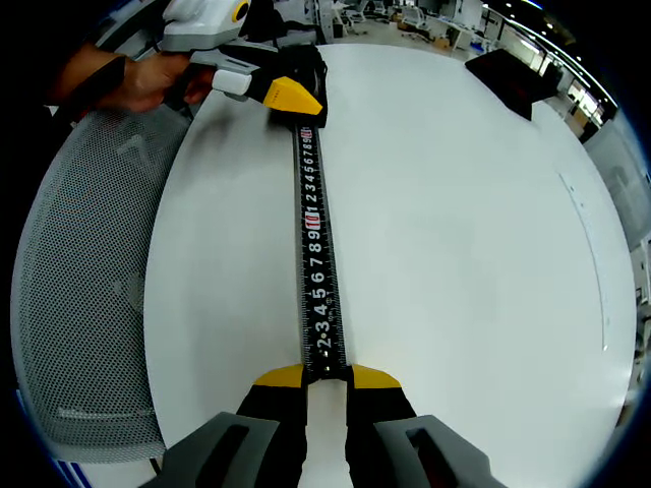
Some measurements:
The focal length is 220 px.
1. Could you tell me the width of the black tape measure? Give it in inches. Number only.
0.8
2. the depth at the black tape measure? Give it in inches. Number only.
4.2
